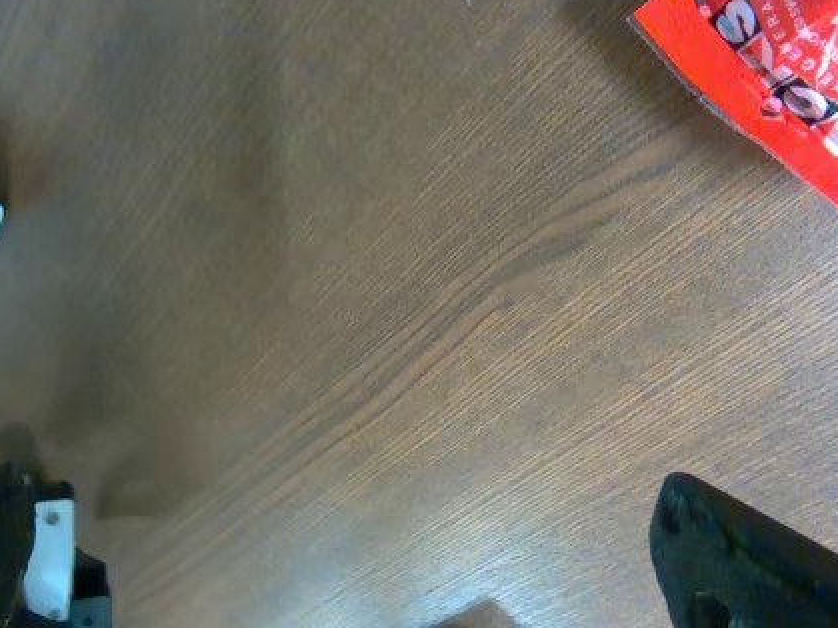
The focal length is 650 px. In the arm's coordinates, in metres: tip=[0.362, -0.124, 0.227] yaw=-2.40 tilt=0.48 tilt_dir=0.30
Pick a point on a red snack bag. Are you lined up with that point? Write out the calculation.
Red snack bag: pixel (815, 39)
Spot straight below the gripper: (557, 238)
Error right in the picture ~ 0.081 m
Error up in the picture ~ 0.080 m
Picture right, in the arm's axes = (cos(yaw), sin(yaw)) = (cos(-2.40), sin(-2.40)) = (-0.737, -0.675)
Picture up, in the arm's axes = (-sin(yaw), cos(yaw)) = (0.675, -0.737)
Move = error right * picture right + error up * picture up = 0.081 * (-0.737, -0.675) + 0.080 * (0.675, -0.737) = (-0.006, -0.114) m
New position = tip + move = (0.362, -0.124) + (-0.006, -0.114) = (0.356, -0.238) m
Distance to move = sqrt((-0.006)**2 + (-0.114)**2) = 0.114 m
Lined up (within 0.02 m)? 0.114 >= 0.02, so no
